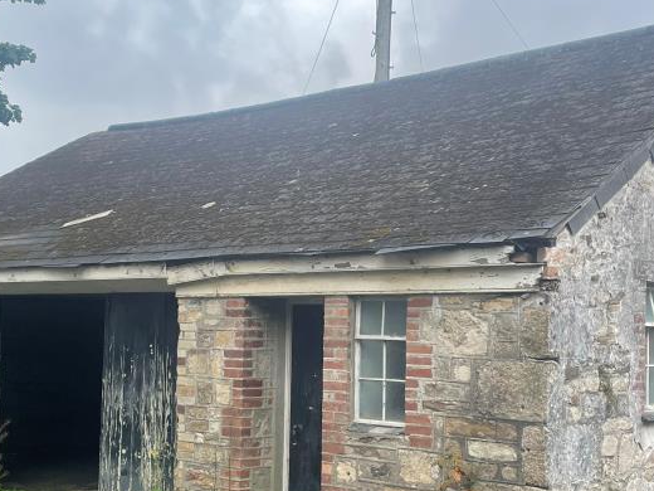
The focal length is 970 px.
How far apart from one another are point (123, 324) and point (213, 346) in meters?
2.24

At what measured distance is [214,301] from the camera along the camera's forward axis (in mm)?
8897

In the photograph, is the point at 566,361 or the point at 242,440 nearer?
the point at 566,361

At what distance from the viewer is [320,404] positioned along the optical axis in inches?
345

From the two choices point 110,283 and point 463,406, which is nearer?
point 463,406

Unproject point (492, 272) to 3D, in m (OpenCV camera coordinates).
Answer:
(1.20, 0.20, 7.04)

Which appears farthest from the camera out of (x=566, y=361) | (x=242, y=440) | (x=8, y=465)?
(x=8, y=465)

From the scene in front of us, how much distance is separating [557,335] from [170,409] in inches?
184

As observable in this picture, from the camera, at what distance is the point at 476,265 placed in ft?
23.2

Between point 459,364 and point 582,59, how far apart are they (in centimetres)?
538

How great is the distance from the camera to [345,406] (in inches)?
311

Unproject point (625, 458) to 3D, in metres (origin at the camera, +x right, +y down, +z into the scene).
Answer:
(2.43, 1.73, 7.82)

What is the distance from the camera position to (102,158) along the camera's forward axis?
15420 mm

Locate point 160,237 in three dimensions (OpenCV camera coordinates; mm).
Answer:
(-1700, -79, 9859)

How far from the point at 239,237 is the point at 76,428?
28.0ft

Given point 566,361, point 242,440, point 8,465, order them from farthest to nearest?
point 8,465 → point 242,440 → point 566,361

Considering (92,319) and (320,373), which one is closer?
(320,373)

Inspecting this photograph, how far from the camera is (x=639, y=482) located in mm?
8079

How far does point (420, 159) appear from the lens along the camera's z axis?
9.66 meters

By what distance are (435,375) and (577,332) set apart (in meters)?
1.10

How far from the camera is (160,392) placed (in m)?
10.2

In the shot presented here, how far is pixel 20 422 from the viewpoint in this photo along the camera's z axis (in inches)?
600

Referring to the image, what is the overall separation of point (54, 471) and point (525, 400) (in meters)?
9.14
